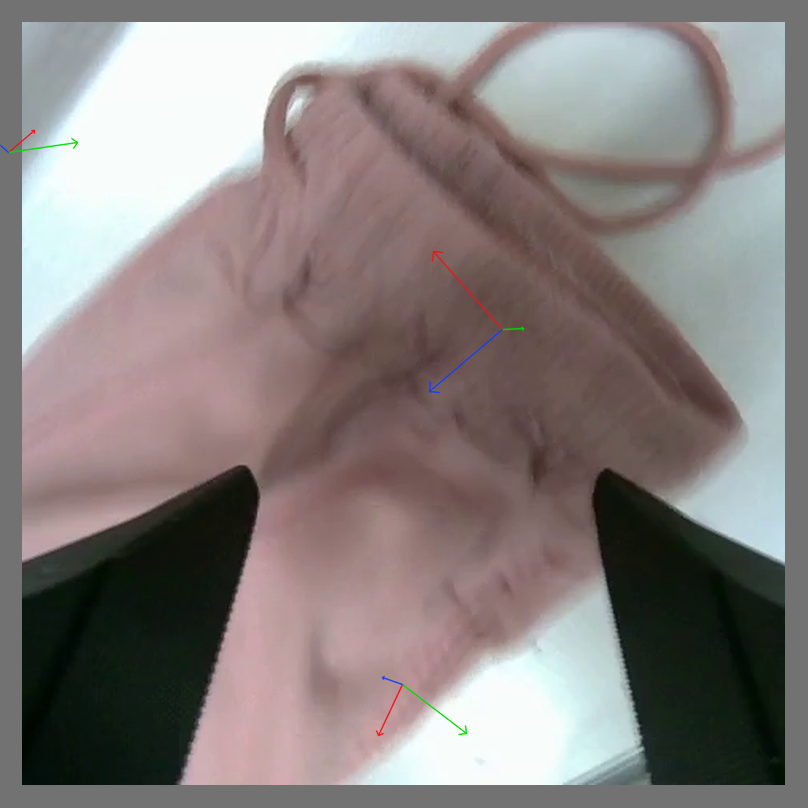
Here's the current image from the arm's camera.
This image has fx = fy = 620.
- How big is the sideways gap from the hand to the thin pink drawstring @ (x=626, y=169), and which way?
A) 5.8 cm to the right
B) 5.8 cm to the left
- A
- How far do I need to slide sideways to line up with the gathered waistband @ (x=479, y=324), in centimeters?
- 1.5 cm to the right
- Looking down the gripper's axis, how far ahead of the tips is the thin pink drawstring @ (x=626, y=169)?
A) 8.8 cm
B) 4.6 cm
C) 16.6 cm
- A
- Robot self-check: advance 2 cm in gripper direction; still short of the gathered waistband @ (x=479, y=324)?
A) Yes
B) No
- A
